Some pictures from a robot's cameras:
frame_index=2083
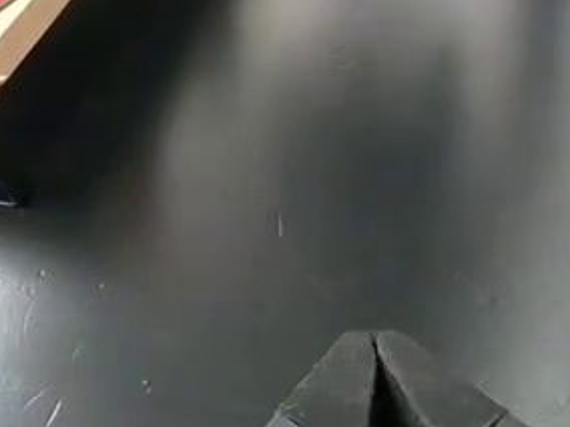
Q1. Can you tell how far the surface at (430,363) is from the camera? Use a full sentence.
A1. The surface at (430,363) has a depth from the camera of 0.089m.

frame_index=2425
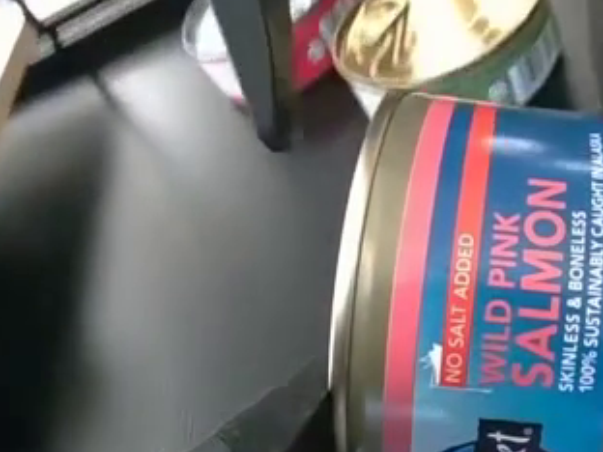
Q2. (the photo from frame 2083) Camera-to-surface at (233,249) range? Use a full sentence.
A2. Measured from the camera, the surface at (233,249) is 0.193m away.

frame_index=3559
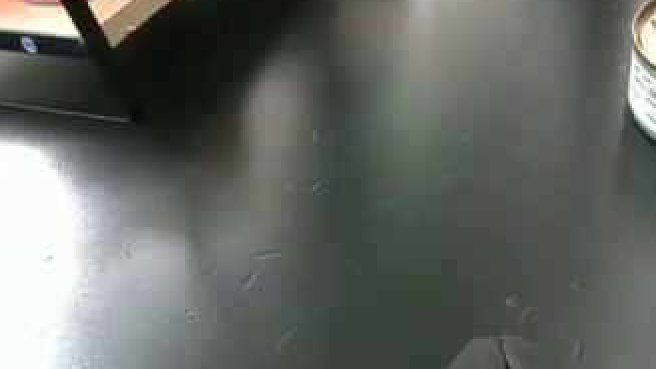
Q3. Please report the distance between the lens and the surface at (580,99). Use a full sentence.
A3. The distance between the lens and the surface at (580,99) is 0.267m.

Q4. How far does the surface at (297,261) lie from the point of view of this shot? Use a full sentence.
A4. Seen from the camera, the surface at (297,261) lies at a depth of 0.233m.

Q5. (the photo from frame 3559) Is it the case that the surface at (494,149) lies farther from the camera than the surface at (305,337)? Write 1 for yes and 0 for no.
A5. 1

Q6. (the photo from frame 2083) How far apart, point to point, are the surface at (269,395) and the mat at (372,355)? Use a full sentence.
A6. The distance from the surface at (269,395) to the mat at (372,355) is 0.075m.

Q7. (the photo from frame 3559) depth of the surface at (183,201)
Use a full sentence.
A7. The distance between the lens and the surface at (183,201) is 0.273m.

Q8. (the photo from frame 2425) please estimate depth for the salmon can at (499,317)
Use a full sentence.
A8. The salmon can at (499,317) sits 0.078m from the camera.

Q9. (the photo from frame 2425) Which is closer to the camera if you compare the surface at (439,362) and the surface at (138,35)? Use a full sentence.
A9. Checking the surface at (439,362) against the surface at (138,35), the one with less depth is the surface at (439,362).

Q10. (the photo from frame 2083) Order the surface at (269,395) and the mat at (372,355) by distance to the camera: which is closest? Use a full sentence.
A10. Out of the surface at (269,395) and the mat at (372,355), closest to the camera is the mat at (372,355).

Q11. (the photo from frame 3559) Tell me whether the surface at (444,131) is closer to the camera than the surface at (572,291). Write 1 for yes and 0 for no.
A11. 0

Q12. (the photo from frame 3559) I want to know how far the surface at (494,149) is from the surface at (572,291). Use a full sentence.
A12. Going straight from the surface at (494,149) to the surface at (572,291) covers 0.078m.

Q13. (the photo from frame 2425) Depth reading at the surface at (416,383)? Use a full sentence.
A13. Measured from the camera, the surface at (416,383) is 0.080m away.

